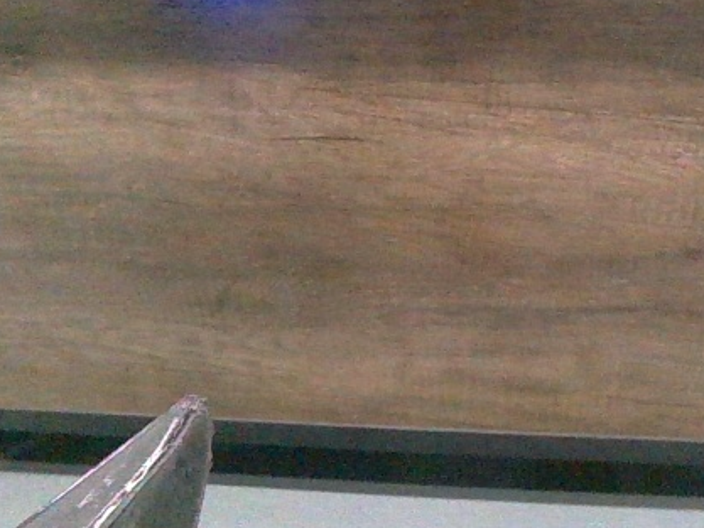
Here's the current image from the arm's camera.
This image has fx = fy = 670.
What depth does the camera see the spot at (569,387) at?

59.1 centimetres.

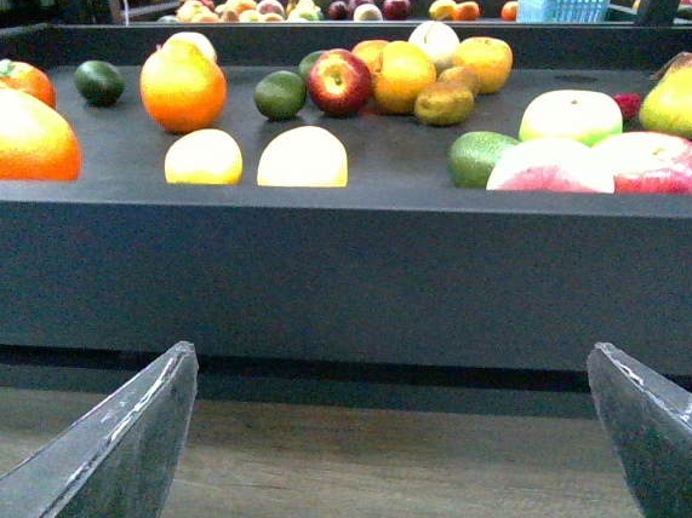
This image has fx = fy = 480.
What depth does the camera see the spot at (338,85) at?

57.7 centimetres.

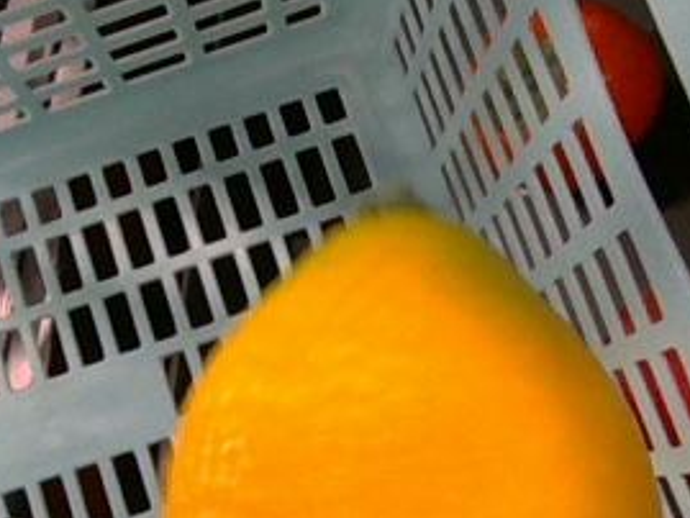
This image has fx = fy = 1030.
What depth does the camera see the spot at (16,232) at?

37.9 centimetres.

